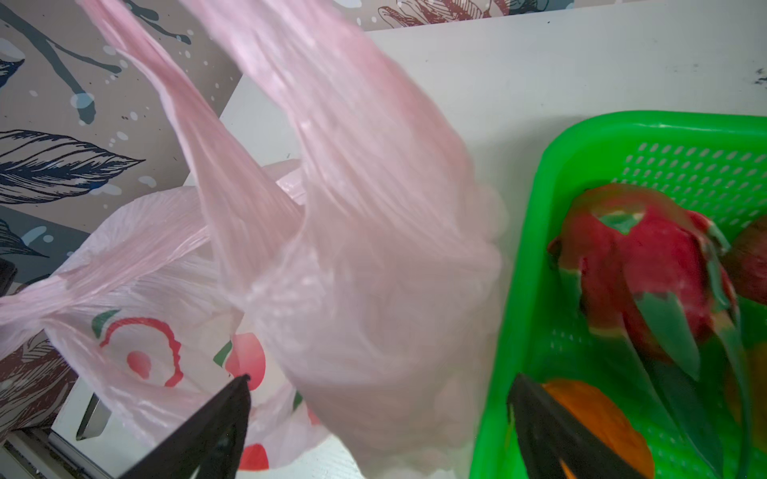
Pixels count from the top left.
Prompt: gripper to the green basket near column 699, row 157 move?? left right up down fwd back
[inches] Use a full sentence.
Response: The arm brings its fingertips to the green basket by translating the gripper 9.5 in right, 1.8 in up and 5.6 in forward.

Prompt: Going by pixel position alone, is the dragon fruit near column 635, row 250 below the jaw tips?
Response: No.

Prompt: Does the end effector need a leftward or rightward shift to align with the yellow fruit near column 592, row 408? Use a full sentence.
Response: In this image, the yellow fruit near column 592, row 408 sits on the gripper's right.

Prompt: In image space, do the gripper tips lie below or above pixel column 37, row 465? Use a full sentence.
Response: The gripper tips appear above pixel column 37, row 465 in the picture.

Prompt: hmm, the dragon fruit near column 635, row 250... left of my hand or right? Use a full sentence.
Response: For alignment with the dragon fruit near column 635, row 250, the direction of travel is right.

